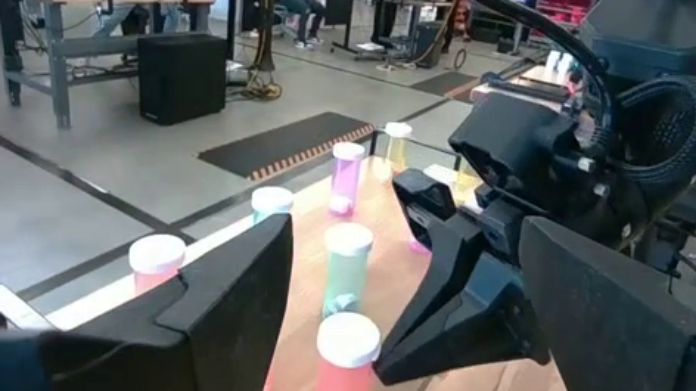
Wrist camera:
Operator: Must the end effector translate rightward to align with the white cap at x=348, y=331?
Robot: nope
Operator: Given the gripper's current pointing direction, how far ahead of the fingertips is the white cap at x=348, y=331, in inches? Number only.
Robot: 2.7
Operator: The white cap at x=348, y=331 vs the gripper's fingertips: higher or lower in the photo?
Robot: lower
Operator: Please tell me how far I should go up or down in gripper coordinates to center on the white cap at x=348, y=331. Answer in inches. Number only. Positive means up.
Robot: -3.3
